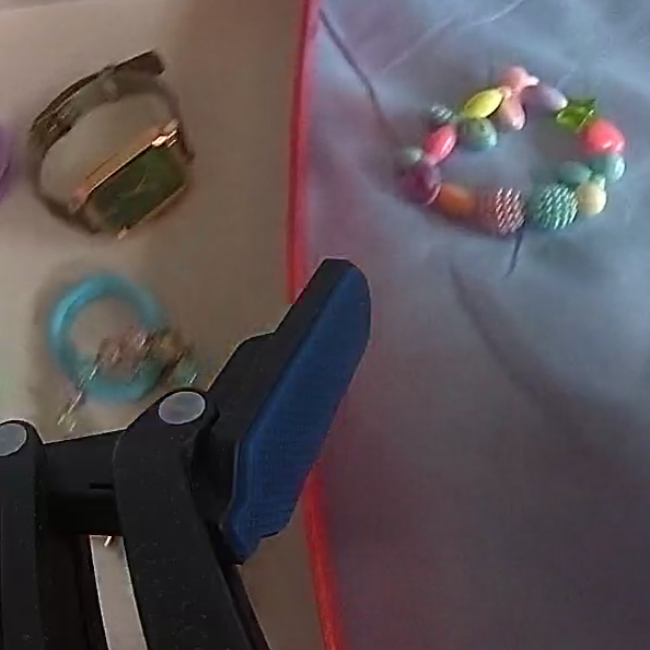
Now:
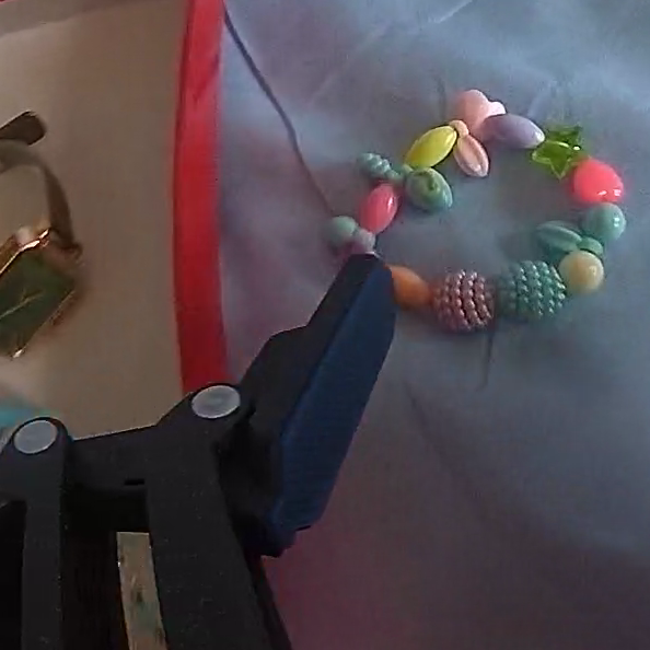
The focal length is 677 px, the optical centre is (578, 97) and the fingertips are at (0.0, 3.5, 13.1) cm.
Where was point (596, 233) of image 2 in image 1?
[602, 173]
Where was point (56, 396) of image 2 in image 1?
[151, 272]
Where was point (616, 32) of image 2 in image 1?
[626, 36]
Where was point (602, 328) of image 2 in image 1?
[603, 239]
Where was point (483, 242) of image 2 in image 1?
[517, 172]
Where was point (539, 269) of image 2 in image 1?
[559, 193]
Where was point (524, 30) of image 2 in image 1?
[556, 29]
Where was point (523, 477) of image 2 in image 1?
[538, 337]
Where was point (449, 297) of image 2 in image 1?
[490, 206]
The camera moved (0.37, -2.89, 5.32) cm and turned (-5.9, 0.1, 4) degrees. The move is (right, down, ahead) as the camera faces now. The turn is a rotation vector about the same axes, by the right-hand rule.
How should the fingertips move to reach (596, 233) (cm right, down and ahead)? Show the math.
In image 1: (602, 173)
Lens distortion: small
Without the rotation = (602, 173) rotated by (5.9, -0.1, -4) degrees = (603, 101)
Disparity in y = 101 - 233 = -132 px
Pixels from centre = 101 - 97 = 4 px
Depth = (focal length × move down - pixels from centre × move ahead) / disparity = (677 × (-2.89) - 4 × 5.32) / (-132) = (-1956.53 - 21.28) / (-132) = -1977.81 / (-132) = 15.0 cm
Right of the camera = (x - centre x) × depth / focal length = (596 - 578) × 15.0 / 677 = 0.4 cm
Down from the camera = (y - centre y) × depth / focal length = (233 - 97) × 15.0 / 677 = 3.0 cm
From the fingertips = (right, down, depth) - fingertips = (0.4, 3.0, 15.0) - (0.0, 3.5, 13.1) = (0.4, -0.5, 1.9) cm
Between the fingers? no
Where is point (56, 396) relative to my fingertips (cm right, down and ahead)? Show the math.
In image 1: (151, 272)
Lens distortion: too large to triangulate
Estimated depth ≈ 11.1 cm
Right of the camera ≈ -12.2 cm
Down from the camera ≈ 7.0 cm
From the fingertips = (right, down, depth) - fingertips = (-12.2, 7.0, 11.1) - (0.0, 3.5, 13.1) = (-12.2, 3.5, -2.0) cm
Between the fingers? no
